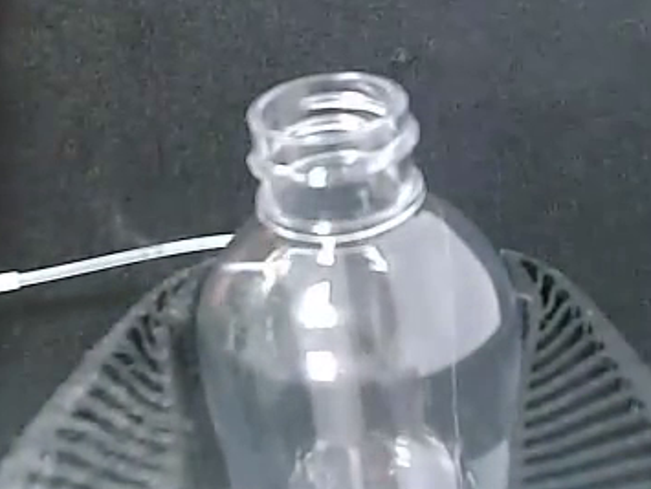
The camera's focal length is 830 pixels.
Query: how far away is pixel (587, 259) from the camera in this shot
Tell me briefly.
Result: Looks like 0.224 m.
Query: From the viewpoint of this shot, is pixel (549, 226) under 0.41 m away? Reply YES or NO.
Result: YES
Query: Estimate the distance from the camera to pixel (92, 260). Tell me briefly.
Result: Estimated at 0.220 m.
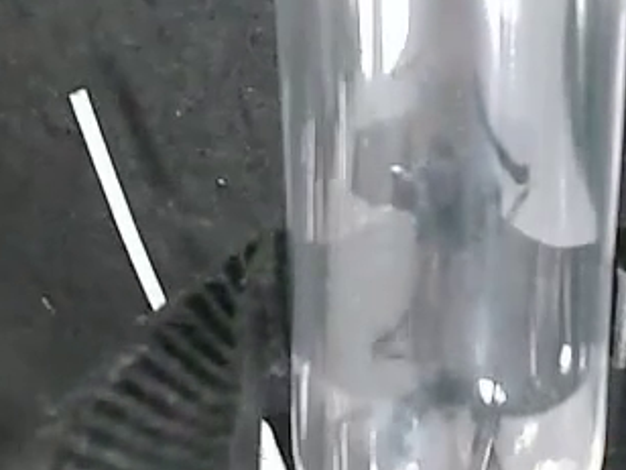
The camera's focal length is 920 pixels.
Query: how far away is pixel (234, 389) from the camera in this shot
Tell me briefly.
Result: Looks like 0.108 m.
Query: From the viewpoint of this shot, is pixel (68, 190) under 0.1 m away? Reply YES or NO.
Result: NO
Query: Estimate the distance from the camera to pixel (228, 241). Tell me briefly.
Result: Estimated at 0.207 m.
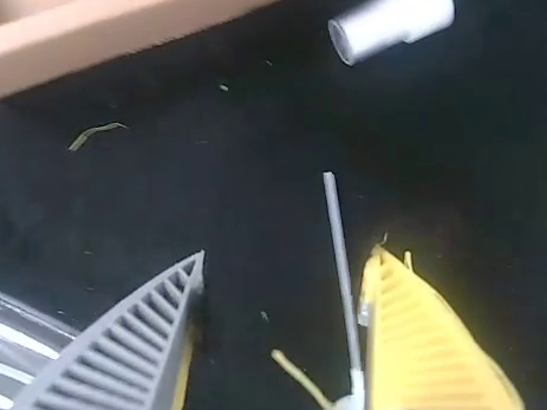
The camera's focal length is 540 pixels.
Query: how far away is pixel (437, 323) from the camera in this shot
Tell me briefly.
Result: Looks like 0.105 m.
Query: From the viewpoint of this shot, is pixel (139, 46) under 0.3 m away? Reply YES or NO.
Result: YES
Query: Estimate the distance from the camera to pixel (114, 297). Tell me briefly.
Result: Estimated at 0.210 m.
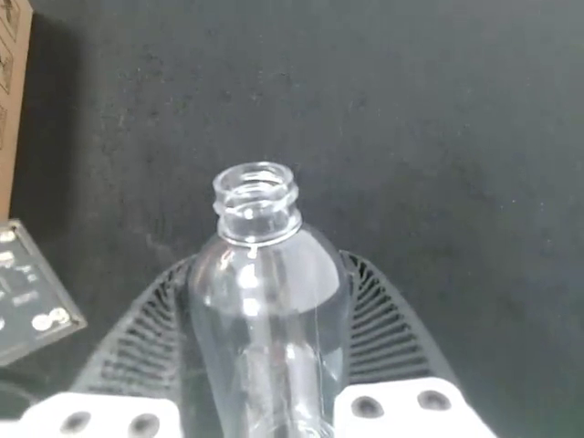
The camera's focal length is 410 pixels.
Query: how far away is pixel (218, 47) from the camera in this shot
Tell me briefly.
Result: Looks like 0.258 m.
Query: From the viewpoint of this shot, is pixel (193, 185) under 0.3 m away? Reply YES or NO.
Result: YES
Query: Estimate the distance from the camera to pixel (141, 242). Tell me briefly.
Result: Estimated at 0.218 m.
